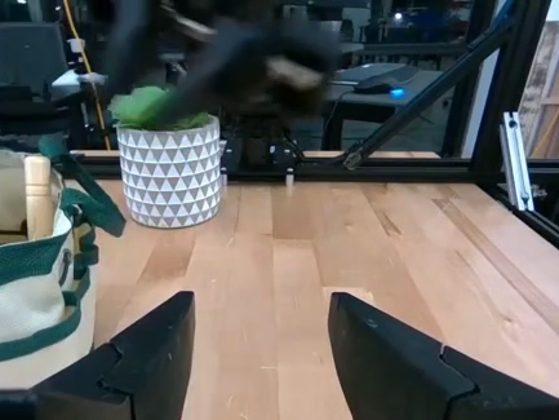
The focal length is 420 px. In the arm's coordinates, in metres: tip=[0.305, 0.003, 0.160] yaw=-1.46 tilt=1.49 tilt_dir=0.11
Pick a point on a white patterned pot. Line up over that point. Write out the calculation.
White patterned pot: pixel (171, 159)
Spot straight below the gripper: below the image
Gap right in the image ≈ -0.074 m
Gap up in the image ≈ 0.407 m
Image right, in the arm's axes = (cos(yaw), sin(yaw)) = (cos(-1.46), sin(-1.46)) = (0.111, -0.994)
Image up, in the arm's axes = (-sin(yaw), cos(yaw)) = (0.994, 0.111)
Move = gap right · image right + gap up · image up = -0.074 · (0.111, -0.994) + 0.407 · (0.994, 0.111) = (0.396, 0.119) m
New position = tip + move = (0.305, 0.003) + (0.396, 0.119) = (0.701, 0.122) m
Distance to move = √(0.396² + 0.119²) = 0.413 m
Lined up to begin with (within 0.02 m)? 0.413 ≥ 0.02, so no
